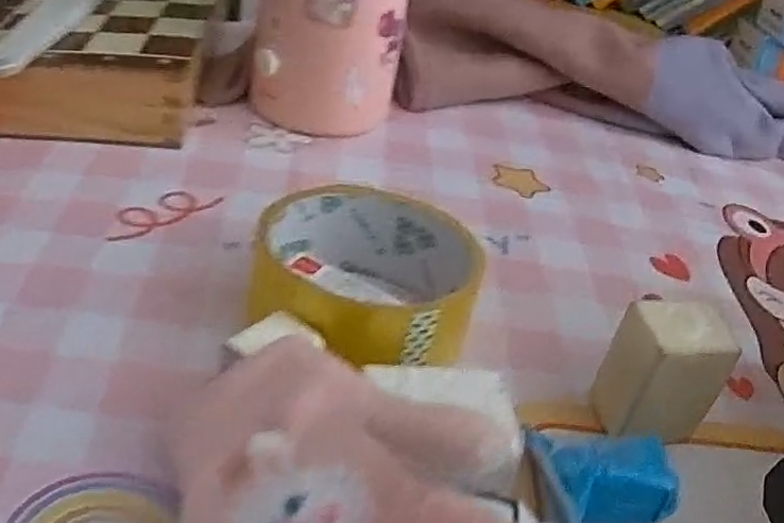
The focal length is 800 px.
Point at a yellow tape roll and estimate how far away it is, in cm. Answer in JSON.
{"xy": [382, 240], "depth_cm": 34.2}
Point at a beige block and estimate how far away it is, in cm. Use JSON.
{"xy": [671, 355], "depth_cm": 26.5}
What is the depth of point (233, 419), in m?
0.238
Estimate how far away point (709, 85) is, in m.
0.497
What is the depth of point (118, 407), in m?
0.281
